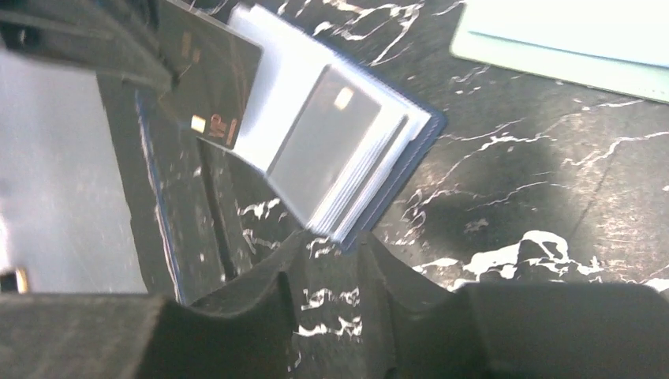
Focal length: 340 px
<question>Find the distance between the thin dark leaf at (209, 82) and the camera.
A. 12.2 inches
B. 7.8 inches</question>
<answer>B</answer>
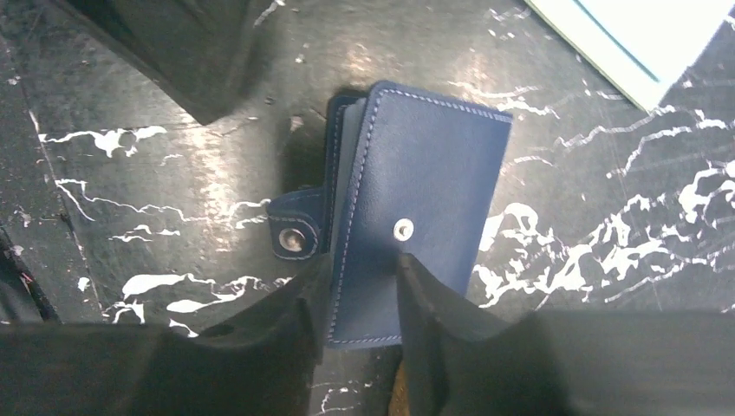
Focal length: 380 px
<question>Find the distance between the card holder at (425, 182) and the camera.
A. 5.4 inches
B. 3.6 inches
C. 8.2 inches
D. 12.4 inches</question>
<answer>A</answer>
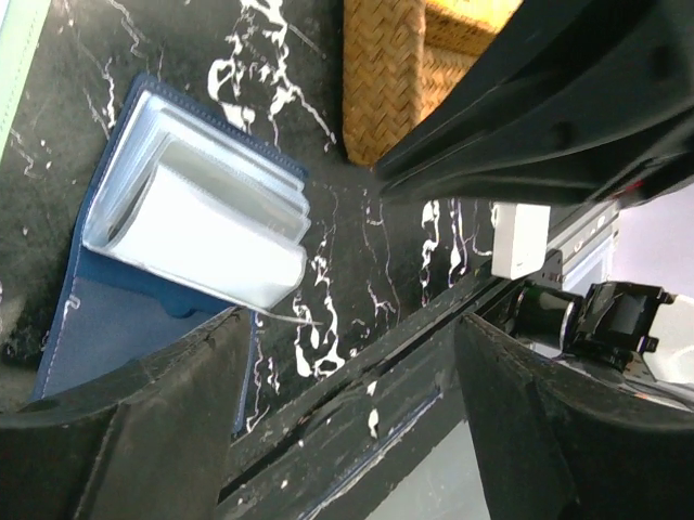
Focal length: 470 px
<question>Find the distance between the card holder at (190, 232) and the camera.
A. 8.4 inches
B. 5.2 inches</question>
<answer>A</answer>
